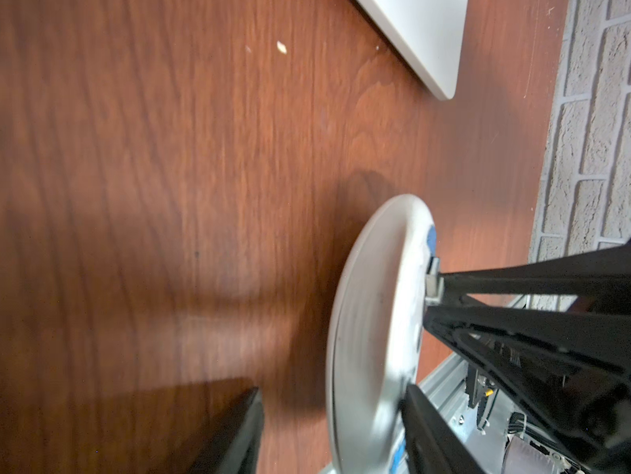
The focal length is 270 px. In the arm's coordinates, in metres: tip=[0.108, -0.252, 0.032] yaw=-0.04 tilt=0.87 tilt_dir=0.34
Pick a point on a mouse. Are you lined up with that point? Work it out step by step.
Mouse: pixel (368, 327)
Spot straight below the gripper: (335, 394)
Gap right in the picture ≈ 0.007 m
Gap up in the picture ≈ 0.024 m
Picture right, in the arm's axes = (cos(yaw), sin(yaw)) = (cos(-0.04), sin(-0.04)) = (0.999, -0.040)
Picture up, in the arm's axes = (-sin(yaw), cos(yaw)) = (0.040, 0.999)
Move = gap right × picture right + gap up × picture up = 0.007 × (0.999, -0.040) + 0.024 × (0.040, 0.999) = (0.008, 0.024) m
Target = tip + move = (0.108, -0.252) + (0.008, 0.024) = (0.116, -0.228) m
Distance to move = √(0.008² + 0.024²) = 0.025 m
Lined up (within 0.02 m)? 0.025 ≥ 0.02, so no
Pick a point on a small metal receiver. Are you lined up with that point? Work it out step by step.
Small metal receiver: pixel (433, 281)
Spot straight below the gripper: (335, 394)
Gap right in the picture ≈ 0.050 m
Gap up in the picture ≈ 0.029 m
Picture right, in the arm's axes = (cos(yaw), sin(yaw)) = (cos(-0.04), sin(-0.04)) = (0.999, -0.040)
Picture up, in the arm's axes = (-sin(yaw), cos(yaw)) = (0.040, 0.999)
Move = gap right × picture right + gap up × picture up = 0.050 × (0.999, -0.040) + 0.029 × (0.040, 0.999) = (0.051, 0.027) m
Target = tip + move = (0.108, -0.252) + (0.051, 0.027) = (0.159, -0.225) m
Distance to move = √(0.051² + 0.027²) = 0.058 m
Lined up (within 0.02 m)? 0.058 ≥ 0.02, so no
